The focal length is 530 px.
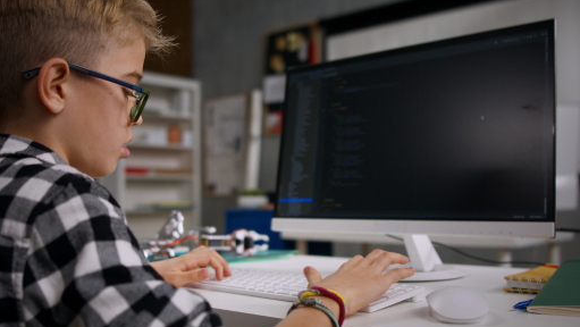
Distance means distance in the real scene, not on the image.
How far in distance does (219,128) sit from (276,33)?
1.06 metres

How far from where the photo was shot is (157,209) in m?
4.72

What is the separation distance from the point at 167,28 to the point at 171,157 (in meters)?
1.32

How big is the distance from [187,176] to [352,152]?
13.8 feet

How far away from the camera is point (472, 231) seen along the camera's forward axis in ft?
3.12

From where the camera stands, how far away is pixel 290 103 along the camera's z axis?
1237 mm

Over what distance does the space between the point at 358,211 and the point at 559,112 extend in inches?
47.5

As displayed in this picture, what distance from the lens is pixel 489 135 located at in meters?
0.97

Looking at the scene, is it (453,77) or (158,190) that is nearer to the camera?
(453,77)

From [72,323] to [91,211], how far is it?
0.38 feet

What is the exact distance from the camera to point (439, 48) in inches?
41.2

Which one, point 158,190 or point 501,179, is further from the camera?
point 158,190

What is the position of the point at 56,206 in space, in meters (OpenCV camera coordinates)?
(-0.25, 0.04, 0.56)

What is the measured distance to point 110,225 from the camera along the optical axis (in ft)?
1.87

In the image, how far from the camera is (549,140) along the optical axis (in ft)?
2.99

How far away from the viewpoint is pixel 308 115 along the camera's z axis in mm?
1200

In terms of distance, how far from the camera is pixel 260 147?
192 inches

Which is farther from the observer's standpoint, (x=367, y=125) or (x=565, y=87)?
(x=565, y=87)

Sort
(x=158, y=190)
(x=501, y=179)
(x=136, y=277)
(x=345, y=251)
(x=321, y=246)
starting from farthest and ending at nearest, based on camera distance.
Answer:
(x=158, y=190)
(x=345, y=251)
(x=321, y=246)
(x=501, y=179)
(x=136, y=277)

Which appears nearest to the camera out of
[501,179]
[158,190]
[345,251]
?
[501,179]

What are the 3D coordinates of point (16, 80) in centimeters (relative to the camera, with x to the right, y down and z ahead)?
(-36, -11, 71)

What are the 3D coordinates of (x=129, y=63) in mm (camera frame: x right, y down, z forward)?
(-236, -148, 782)

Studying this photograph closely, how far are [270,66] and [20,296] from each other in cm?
434
